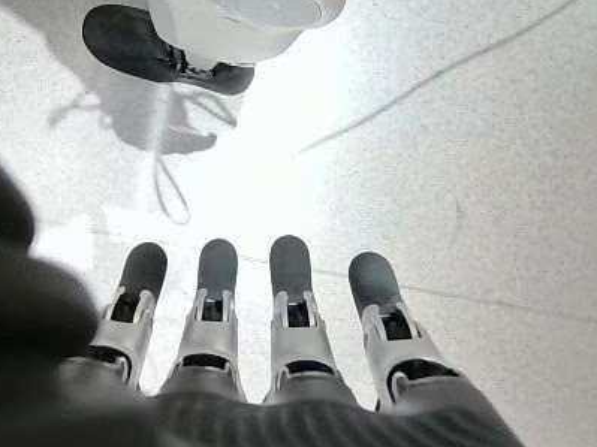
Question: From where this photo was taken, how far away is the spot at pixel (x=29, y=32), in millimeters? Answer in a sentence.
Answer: The spot at pixel (x=29, y=32) sits 451 mm from the camera.

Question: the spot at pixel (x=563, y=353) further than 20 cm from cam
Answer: Yes.

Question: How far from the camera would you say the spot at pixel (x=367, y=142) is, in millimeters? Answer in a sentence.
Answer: The z-distance from the camera to the spot at pixel (x=367, y=142) is 540 mm.

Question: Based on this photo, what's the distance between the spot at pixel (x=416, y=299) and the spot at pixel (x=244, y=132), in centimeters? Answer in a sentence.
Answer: The real-world distance between the spot at pixel (x=416, y=299) and the spot at pixel (x=244, y=132) is approximately 28.5 cm.

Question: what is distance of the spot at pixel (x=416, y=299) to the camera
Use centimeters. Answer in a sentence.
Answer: The range from the camera to the spot at pixel (x=416, y=299) is 56.3 cm.

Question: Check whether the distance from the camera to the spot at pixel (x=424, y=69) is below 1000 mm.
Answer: Yes.

